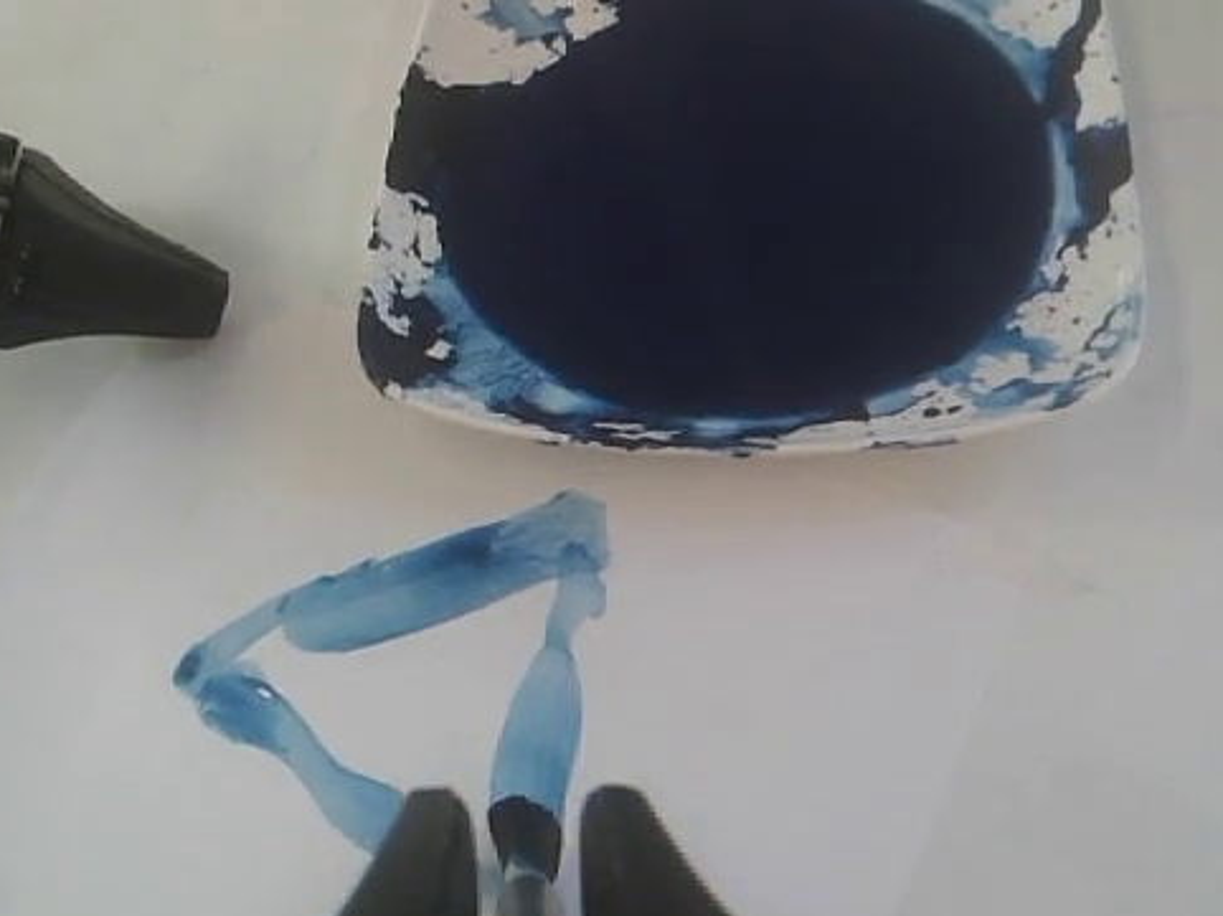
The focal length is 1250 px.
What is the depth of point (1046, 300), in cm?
37.9
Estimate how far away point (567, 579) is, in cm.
36.5
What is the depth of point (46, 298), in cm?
39.4
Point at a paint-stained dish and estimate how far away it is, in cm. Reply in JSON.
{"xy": [711, 227], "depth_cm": 41.6}
